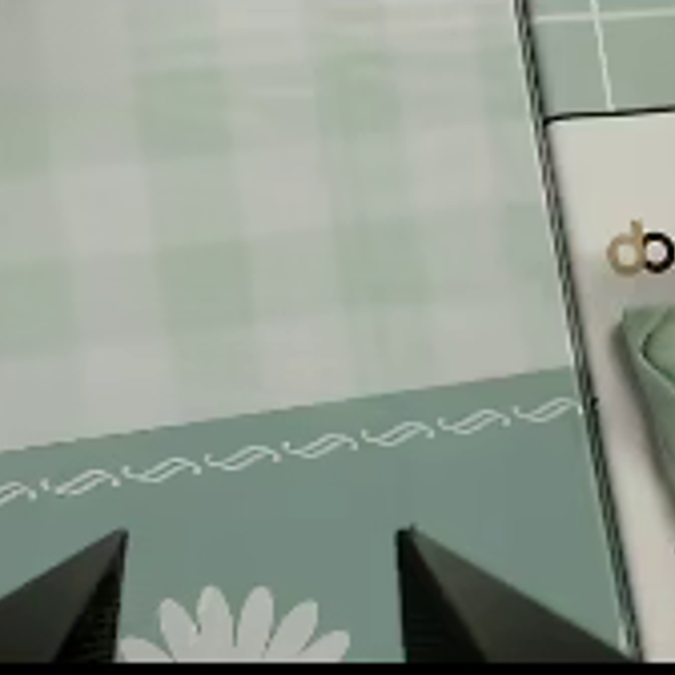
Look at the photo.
point (415, 596) depth value (centimetres) = 18.0
depth of point (110, 118) (centimetres) = 41.7
point (556, 283) range from camera (centimetres) = 45.1
viewer distance to point (592, 548) (centimetres) = 43.5
lens-to-point (431, 323) distance (centimetres) = 43.5
real distance point (592, 548) to point (110, 118) (centimetres) = 29.7
range to point (548, 42) (centimetres) = 46.7
estimated depth of point (102, 158) (centimetres) = 41.4
